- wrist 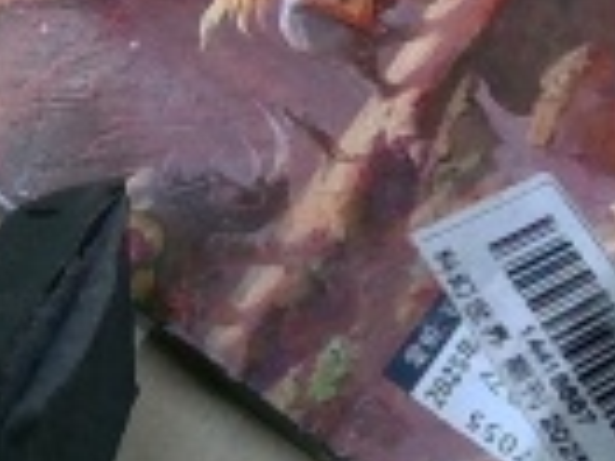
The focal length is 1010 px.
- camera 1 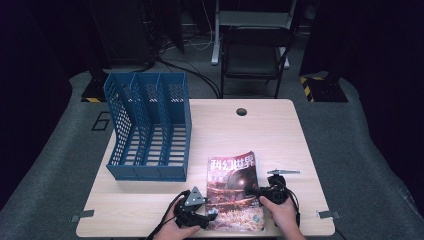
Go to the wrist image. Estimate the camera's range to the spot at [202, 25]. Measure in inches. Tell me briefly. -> Estimated at 5.0 inches.
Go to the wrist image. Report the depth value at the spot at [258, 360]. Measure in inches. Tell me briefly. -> About 4.3 inches from the camera.
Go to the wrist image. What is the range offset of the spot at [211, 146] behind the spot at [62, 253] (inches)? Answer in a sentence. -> It's 1.5 inches deeper.
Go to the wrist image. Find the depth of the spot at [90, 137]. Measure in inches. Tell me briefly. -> 4.7 inches, roughly.
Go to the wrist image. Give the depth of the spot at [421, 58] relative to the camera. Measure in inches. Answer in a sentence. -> It's 5.1 inches away.
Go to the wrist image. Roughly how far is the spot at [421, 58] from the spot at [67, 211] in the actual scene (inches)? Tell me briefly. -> Somewhere around 2.3 inches.
